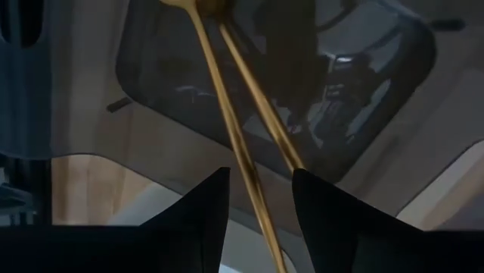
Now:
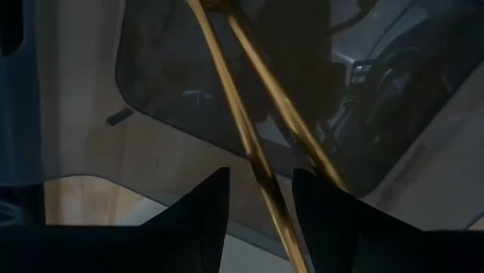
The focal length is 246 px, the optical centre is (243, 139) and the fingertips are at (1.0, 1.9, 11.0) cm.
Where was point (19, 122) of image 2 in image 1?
[30, 107]
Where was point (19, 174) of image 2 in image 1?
[28, 150]
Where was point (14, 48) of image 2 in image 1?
[32, 42]
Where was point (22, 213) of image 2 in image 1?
[32, 198]
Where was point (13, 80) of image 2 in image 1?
[26, 70]
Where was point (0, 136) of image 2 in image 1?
[14, 119]
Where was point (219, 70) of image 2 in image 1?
[212, 73]
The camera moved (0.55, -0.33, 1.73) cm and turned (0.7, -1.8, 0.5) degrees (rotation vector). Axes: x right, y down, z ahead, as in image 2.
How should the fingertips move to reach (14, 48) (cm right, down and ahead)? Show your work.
Match in image 1: (32, 42)
Lens distortion: small
With the camera's turn undone = (32, 42) rotated by (-0.7, 1.8, -0.5) degrees = (45, 50)
Parallax in x = 45 - 14 = 31 px
Pixels from centre = 45 - 243 = -198 px
Depth = (focal length * move right - pixels from centre * move ahead) / parallax = (246 * 0.55 - (-198) * 1.73) / 31 = (135.3 - (-342.54)) / 31 = 477.84 / 31 = 15.4 cm
Right of the camera ≈ -14.5 cm
Down from the camera ≈ -5.7 cm
From the fingertips = (right, down, depth) - fingertips = (-14.5, -5.7, 15.4) - (1.0, 1.9, 11.0) = (-15.5, -7.6, 4.4) cm
Would closing now pinch that exact spot? no
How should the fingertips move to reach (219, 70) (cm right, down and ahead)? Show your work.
Match in image 1: (212, 73)
Lens distortion: small
With the camera's turn undone = (212, 73) rotated by (-0.7, 1.8, -0.5) degrees = (219, 77)
Parallax in y = 77 - 70 = 7 px, too small to triangulate
Depth by eye ≈ 13.2 cm
Right of the camera = (x - centre x) * depth / focal length = (219 - 243) * 13.2 / 246 = -1.3 cm
Down from the camera = (y - centre y) * depth / focal length = (70 - 139) * 13.2 / 246 = -3.7 cm
From the fingertips = (right, down, depth) - fingertips = (-1.3, -3.7, 13.2) - (1.0, 1.9, 11.0) = (-2.3, -5.6, 2.2) cm
Would closing now pinch that exact spot? no
